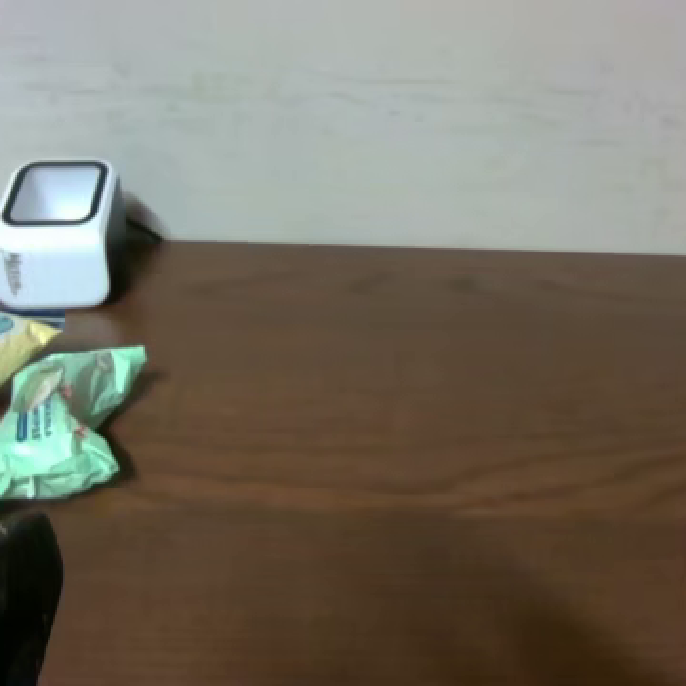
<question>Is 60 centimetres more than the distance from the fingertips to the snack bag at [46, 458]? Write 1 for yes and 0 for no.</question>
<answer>1</answer>
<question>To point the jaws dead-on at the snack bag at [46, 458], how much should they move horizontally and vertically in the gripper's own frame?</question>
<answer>15.7 centimetres to the left, 10.7 centimetres down</answer>
